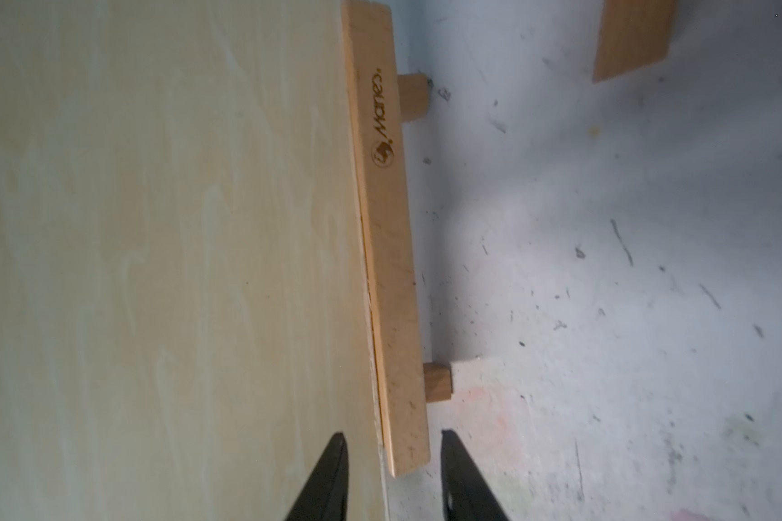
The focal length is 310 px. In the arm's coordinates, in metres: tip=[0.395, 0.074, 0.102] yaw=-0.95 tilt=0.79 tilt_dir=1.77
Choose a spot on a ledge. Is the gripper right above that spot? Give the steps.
Ledge: pixel (390, 270)
Where the gripper would land: (504, 353)
Gap right in the image ≈ -0.033 m
Gap up in the image ≈ 0.043 m
Image right, in the arm's axes = (cos(yaw), sin(yaw)) = (cos(-0.95), sin(-0.95)) = (0.582, -0.813)
Image up, in the arm's axes = (-sin(yaw), cos(yaw)) = (0.813, 0.582)
Move = gap right × image right + gap up × image up = -0.033 × (0.582, -0.813) + 0.043 × (0.813, 0.582) = (0.016, 0.052) m
Target = tip + move = (0.395, 0.074) + (0.016, 0.052) = (0.411, 0.126) m
Distance to move = √(0.016² + 0.052²) = 0.054 m
Lined up (within 0.02 m)? 0.054 ≥ 0.02, so no
